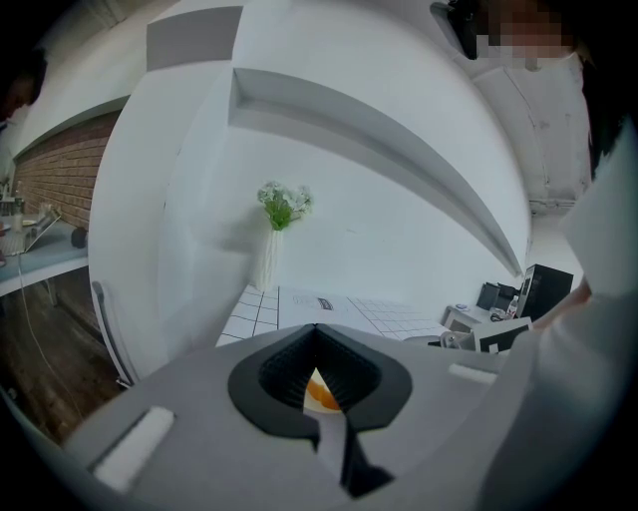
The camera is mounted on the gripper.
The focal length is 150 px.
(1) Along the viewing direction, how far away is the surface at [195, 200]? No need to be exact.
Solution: Roughly 40 centimetres from the viewpoint.
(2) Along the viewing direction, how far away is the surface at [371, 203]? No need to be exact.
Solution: Roughly 60 centimetres from the viewpoint.
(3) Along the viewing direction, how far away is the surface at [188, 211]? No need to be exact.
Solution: Roughly 38 centimetres from the viewpoint.
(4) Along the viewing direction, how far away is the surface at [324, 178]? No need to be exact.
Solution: Roughly 54 centimetres from the viewpoint.
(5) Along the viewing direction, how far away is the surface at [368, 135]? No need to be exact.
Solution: Roughly 53 centimetres from the viewpoint.
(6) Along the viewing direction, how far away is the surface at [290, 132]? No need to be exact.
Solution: Roughly 48 centimetres from the viewpoint.
